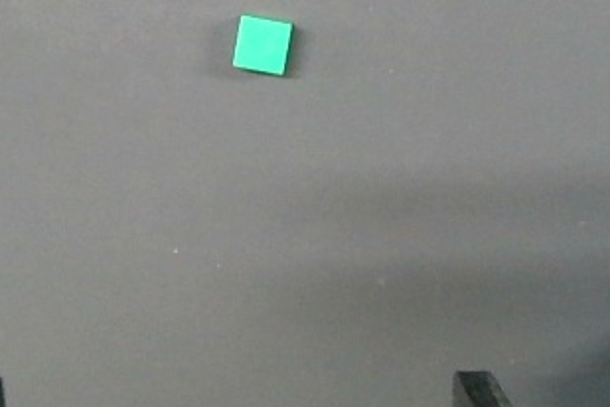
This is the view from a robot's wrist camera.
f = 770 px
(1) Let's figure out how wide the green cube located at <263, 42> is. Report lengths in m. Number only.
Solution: 0.036
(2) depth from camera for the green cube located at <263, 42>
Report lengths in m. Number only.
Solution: 0.539
